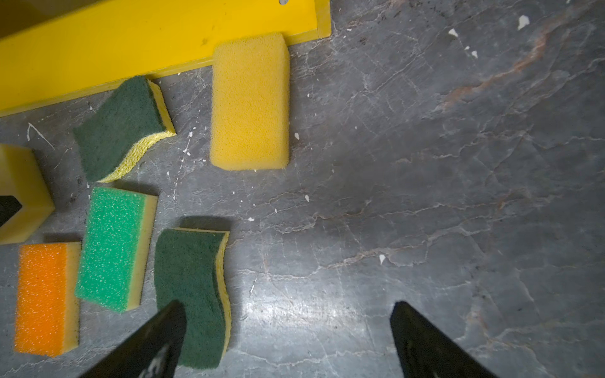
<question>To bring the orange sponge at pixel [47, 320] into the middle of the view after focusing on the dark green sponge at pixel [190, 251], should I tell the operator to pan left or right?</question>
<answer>left</answer>
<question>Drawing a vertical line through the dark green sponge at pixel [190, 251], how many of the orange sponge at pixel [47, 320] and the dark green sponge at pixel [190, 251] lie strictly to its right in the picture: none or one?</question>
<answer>none</answer>
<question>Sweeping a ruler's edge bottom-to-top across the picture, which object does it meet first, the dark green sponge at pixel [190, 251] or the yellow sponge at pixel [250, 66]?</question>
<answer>the dark green sponge</answer>
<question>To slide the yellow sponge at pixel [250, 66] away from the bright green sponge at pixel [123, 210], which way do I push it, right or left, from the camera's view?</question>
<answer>right</answer>
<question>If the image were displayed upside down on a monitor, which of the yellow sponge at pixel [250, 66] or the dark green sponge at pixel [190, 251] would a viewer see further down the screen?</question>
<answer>the yellow sponge</answer>
